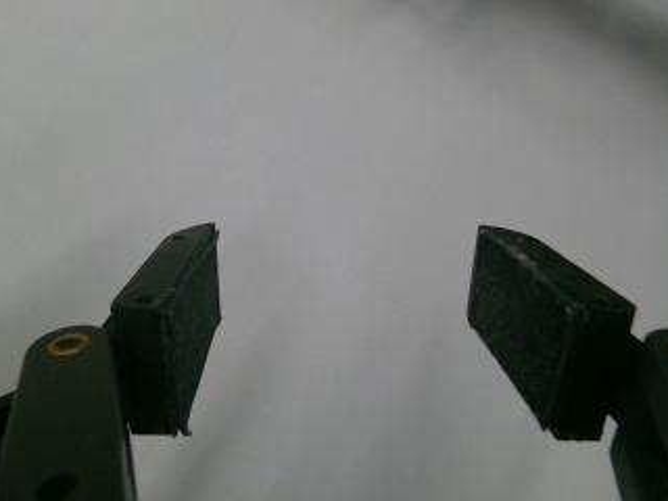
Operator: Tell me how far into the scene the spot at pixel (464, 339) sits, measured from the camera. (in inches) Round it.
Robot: 7 inches
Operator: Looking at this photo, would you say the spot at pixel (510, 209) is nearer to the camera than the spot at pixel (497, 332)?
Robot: no
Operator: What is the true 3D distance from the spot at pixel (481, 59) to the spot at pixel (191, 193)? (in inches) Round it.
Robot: 8 inches
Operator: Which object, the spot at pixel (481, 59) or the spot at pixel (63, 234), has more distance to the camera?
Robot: the spot at pixel (481, 59)
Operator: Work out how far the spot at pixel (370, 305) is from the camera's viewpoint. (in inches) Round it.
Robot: 7 inches
